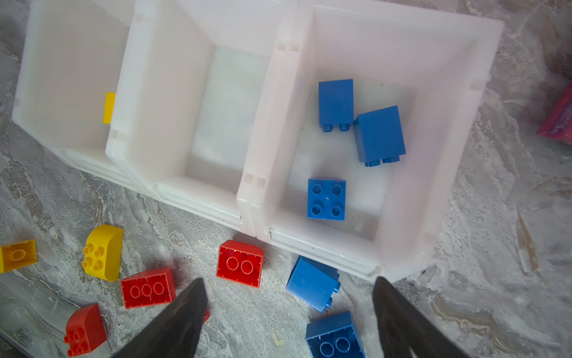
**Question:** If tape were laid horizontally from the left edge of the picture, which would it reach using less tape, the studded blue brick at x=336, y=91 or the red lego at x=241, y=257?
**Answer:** The red lego.

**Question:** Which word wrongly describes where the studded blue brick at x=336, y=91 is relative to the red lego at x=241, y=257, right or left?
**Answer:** Left.

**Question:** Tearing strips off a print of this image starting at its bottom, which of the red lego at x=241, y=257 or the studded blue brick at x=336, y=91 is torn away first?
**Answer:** The red lego.

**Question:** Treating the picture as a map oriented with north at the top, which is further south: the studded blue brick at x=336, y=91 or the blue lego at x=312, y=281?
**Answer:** The blue lego.

